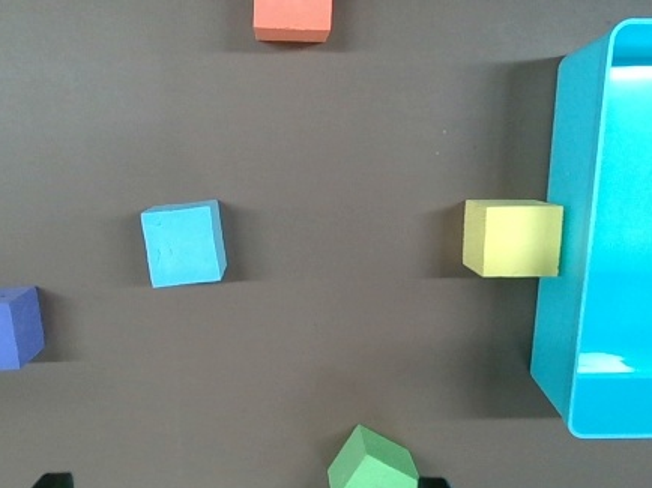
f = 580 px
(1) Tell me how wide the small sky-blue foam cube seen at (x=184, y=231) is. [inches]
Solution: 2.5 inches
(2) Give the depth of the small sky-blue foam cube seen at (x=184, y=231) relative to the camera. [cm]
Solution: Around 47.5 centimeters.
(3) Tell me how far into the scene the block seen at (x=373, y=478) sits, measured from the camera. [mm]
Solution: Approximately 523 millimeters.
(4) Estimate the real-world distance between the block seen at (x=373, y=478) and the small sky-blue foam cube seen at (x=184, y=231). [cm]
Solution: That's roughly 27.6 centimeters.
